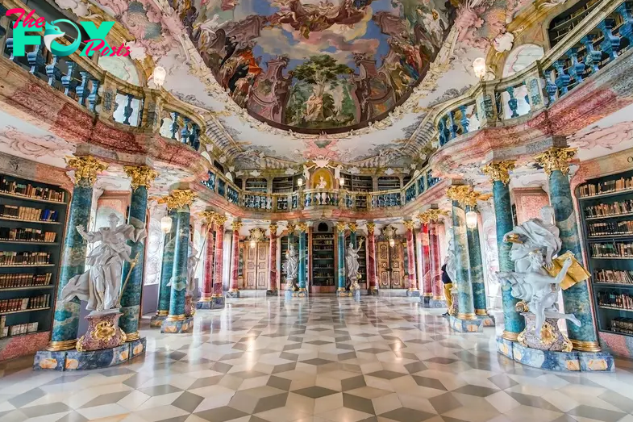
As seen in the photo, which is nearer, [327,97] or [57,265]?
[57,265]

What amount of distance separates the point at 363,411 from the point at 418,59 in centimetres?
1063

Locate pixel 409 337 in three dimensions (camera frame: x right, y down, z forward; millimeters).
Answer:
(2245, 3069, 7297)

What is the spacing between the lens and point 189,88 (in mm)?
10390

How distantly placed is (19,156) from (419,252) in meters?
15.6

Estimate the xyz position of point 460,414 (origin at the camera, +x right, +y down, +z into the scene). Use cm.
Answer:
(167, 236, 350)

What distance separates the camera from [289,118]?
14771mm

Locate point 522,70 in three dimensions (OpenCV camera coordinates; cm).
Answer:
(424, -288, 618)

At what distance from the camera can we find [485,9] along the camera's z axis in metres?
7.26

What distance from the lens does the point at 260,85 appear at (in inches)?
515

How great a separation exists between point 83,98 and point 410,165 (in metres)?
15.7

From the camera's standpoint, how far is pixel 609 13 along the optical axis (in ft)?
14.6

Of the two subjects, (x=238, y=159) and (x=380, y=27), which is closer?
(x=380, y=27)

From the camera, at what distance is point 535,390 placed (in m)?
4.25

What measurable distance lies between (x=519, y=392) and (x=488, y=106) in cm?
545

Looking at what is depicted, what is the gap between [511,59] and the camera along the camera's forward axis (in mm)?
7763

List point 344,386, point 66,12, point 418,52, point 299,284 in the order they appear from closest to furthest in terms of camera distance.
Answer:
point 344,386
point 66,12
point 418,52
point 299,284

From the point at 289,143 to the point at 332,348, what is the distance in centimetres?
1161

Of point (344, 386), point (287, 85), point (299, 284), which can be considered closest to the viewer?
point (344, 386)

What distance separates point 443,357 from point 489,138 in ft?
15.0

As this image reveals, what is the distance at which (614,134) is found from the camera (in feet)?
18.9

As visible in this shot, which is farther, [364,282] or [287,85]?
[364,282]

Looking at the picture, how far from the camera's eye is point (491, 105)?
6597 mm
